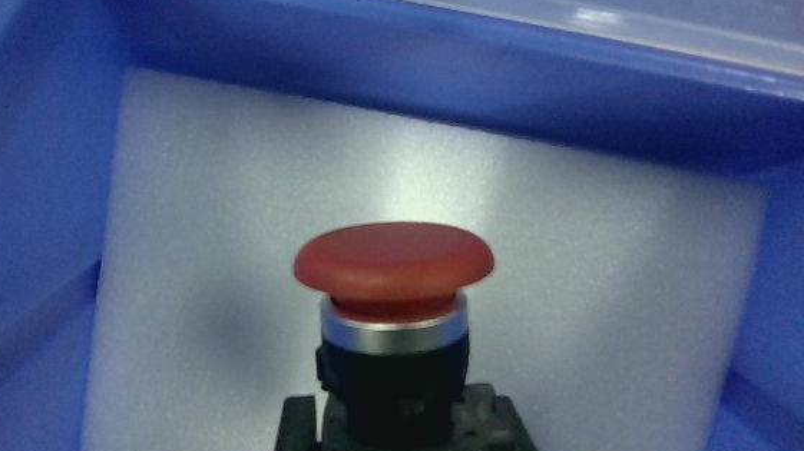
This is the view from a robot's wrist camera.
**how big is the red-capped button @ (391, 269) lengthwise**
42mm.

**Estimate the distance from the camera to the blue bin @ (647, 47).**
137mm.

